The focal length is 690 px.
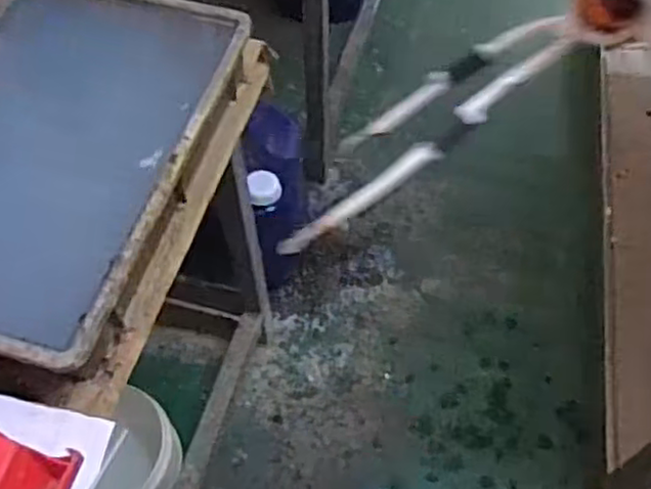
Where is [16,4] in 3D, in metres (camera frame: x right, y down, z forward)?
(-0.351, -0.274, 0.793)

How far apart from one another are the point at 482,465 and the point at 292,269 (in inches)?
21.86

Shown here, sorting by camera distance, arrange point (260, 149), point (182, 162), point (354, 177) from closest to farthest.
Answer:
point (182, 162) → point (260, 149) → point (354, 177)

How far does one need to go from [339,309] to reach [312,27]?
60.0 cm

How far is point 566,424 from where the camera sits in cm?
134.7

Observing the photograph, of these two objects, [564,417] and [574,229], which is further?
[574,229]

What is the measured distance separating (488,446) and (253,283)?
558 mm

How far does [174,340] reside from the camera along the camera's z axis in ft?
4.84

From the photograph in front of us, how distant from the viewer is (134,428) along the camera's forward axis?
3.728 ft

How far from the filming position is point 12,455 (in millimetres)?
483

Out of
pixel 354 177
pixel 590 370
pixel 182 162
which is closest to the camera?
pixel 182 162

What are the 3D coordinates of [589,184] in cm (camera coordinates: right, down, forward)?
(59.4, -13.5, 155.1)

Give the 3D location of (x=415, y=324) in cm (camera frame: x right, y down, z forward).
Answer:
(19.6, 17.3, 150.6)

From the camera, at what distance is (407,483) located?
133.4 cm

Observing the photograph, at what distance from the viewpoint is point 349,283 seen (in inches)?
60.81

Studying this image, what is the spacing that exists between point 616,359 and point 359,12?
3.495ft

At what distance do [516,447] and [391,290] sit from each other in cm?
41.5

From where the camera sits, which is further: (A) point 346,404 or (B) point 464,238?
(B) point 464,238

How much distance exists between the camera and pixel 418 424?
138.1 centimetres

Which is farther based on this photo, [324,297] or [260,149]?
[324,297]

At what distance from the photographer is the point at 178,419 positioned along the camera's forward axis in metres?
1.43

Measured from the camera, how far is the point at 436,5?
213.5 centimetres

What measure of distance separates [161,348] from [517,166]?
89.1 centimetres
